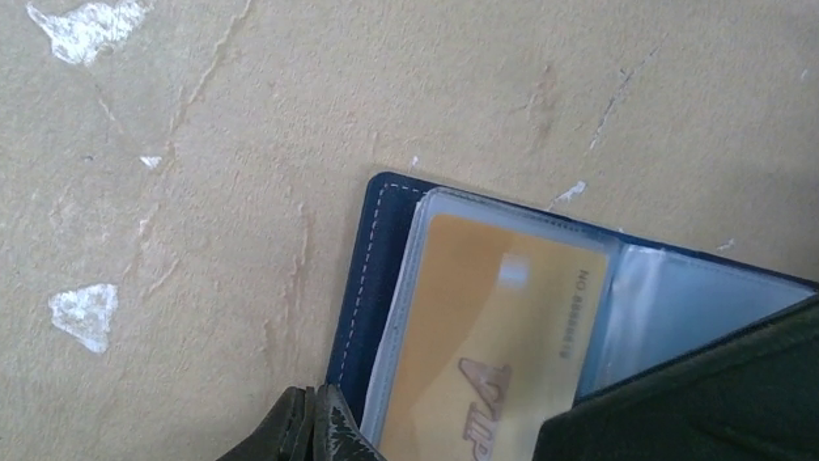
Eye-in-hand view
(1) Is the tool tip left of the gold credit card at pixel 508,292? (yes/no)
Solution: yes
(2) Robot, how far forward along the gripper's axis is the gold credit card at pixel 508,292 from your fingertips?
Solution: It's 2.1 cm.
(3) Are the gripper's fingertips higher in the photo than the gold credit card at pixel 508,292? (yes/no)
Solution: No.
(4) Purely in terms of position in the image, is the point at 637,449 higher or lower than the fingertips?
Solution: The point at 637,449 is lower in the image.
